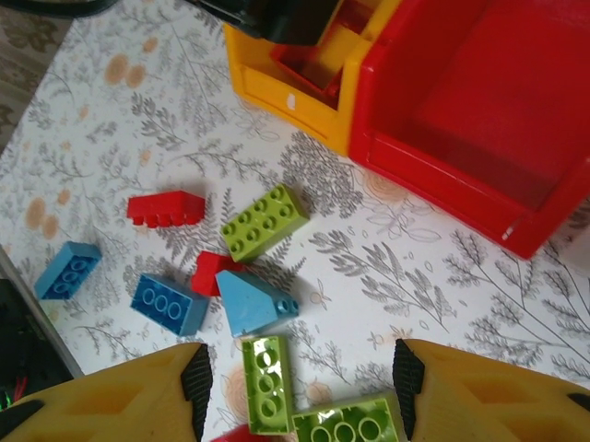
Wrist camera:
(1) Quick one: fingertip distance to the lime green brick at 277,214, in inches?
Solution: 6.8 in
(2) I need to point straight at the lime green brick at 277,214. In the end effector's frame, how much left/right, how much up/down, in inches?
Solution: 0.6 in left; 1.4 in down
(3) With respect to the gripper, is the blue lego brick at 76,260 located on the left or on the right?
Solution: left
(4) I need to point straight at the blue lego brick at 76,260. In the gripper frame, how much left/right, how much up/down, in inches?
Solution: 8.6 in left; 4.5 in down
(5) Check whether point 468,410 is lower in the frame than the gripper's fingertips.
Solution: yes
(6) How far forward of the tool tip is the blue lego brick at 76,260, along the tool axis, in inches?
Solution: 9.3 in
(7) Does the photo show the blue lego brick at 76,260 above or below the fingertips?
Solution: above
